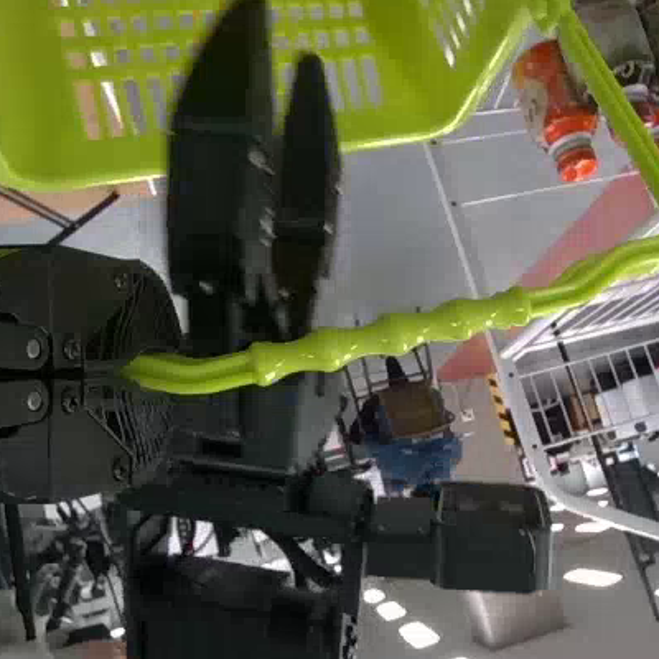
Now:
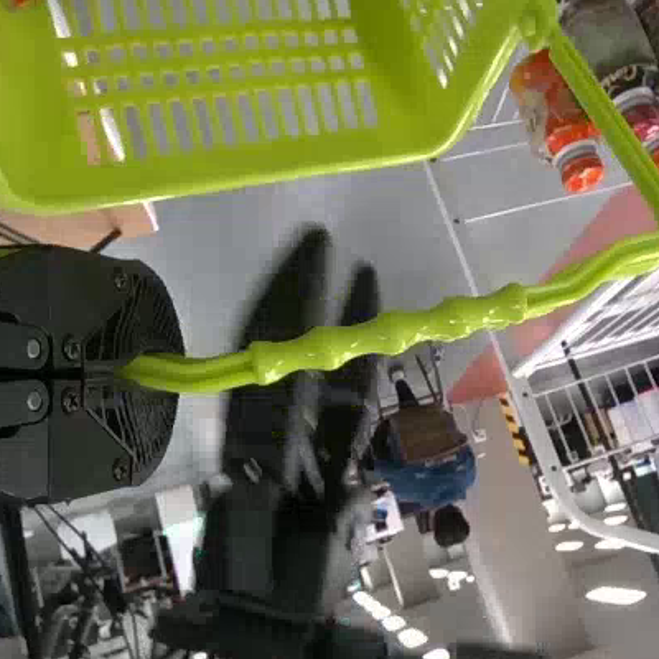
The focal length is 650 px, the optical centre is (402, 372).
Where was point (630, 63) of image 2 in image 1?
[628, 60]
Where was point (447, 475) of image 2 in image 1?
[433, 453]
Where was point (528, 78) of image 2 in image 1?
[530, 68]
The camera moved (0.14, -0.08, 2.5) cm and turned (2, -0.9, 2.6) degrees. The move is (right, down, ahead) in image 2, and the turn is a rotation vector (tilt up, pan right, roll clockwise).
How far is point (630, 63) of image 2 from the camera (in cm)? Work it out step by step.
Match in image 1: (628, 60)
Lens distortion: small
Corrected for the turn = (628, 60) rotated by (-2, 0.9, -2.6) degrees = (622, 76)
Disparity in y = 76 - 63 = 13 px
Pixels from centre = 76 - 372 = -296 px
Depth = (focal length * move down - pixels from centre * move ahead) / disparity = (650 * (-0.08) - (-296) * 2.5) / 13 = (-52 - (-740)) / 13 = 688 / 13 = 52.9 cm
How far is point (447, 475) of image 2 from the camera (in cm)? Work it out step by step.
Match in image 1: (433, 453)
Lens distortion: small
Corrected for the turn = (433, 453) rotated by (-2, 0.9, -2.6) degrees = (448, 474)
Disparity in x = 448 - 447 = 1 px, too small to triangulate
Depth ~ 329.0 cm
